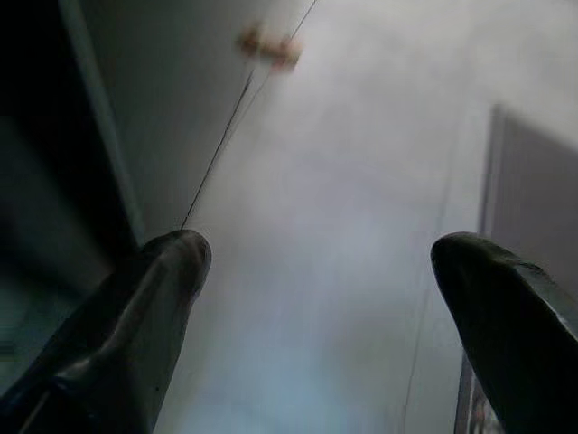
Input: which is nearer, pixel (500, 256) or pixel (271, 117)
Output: Pixel (500, 256).
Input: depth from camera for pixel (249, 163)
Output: 831 mm.
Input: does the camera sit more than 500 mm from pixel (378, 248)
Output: Yes.
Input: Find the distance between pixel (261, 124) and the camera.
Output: 864 mm.
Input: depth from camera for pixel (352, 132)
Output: 931 mm.
